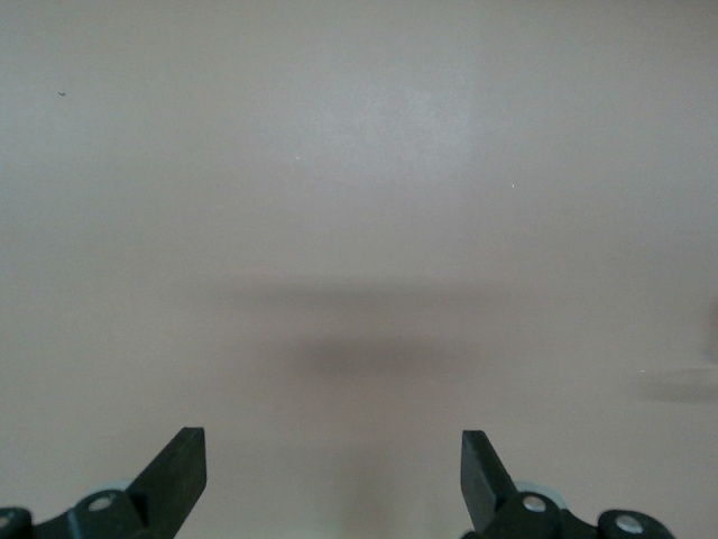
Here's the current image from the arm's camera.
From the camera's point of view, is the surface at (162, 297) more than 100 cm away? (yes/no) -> No
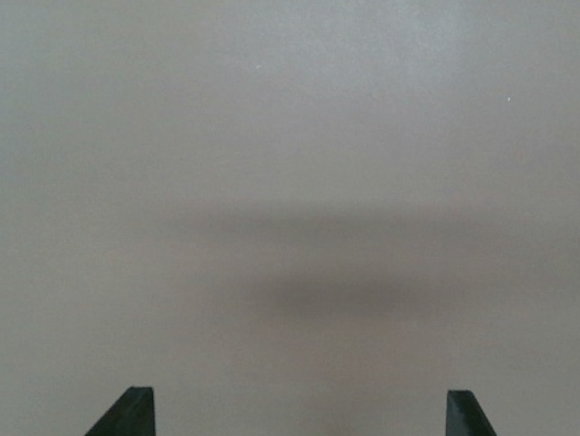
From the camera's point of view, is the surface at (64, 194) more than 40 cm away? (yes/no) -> Yes
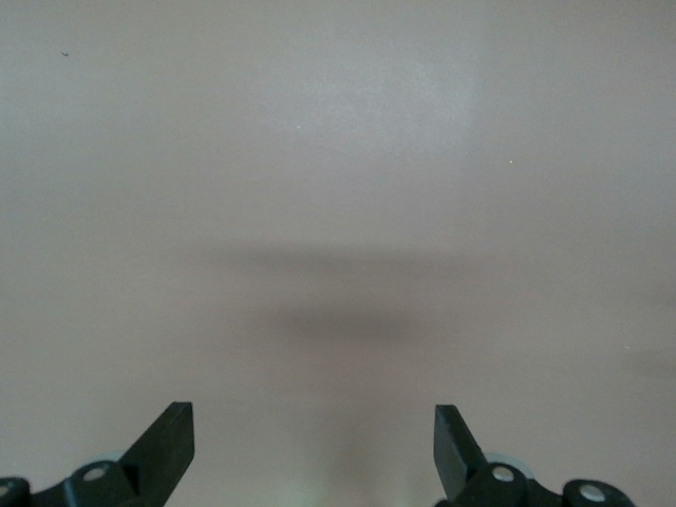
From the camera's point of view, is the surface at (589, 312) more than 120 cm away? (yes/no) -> No
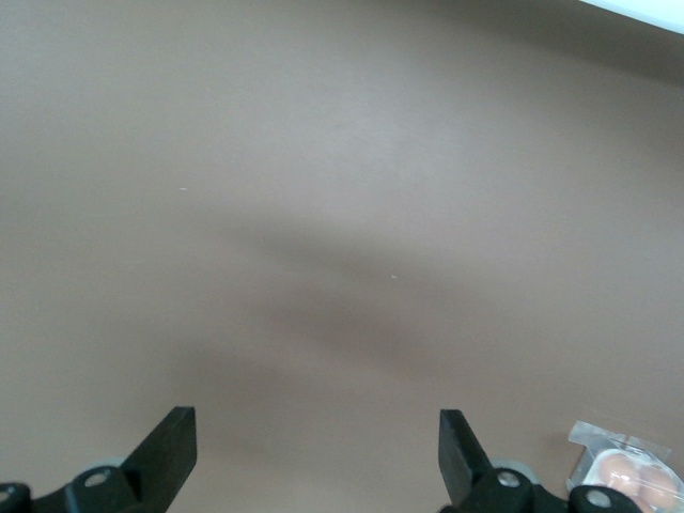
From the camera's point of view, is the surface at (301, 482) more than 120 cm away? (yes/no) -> No
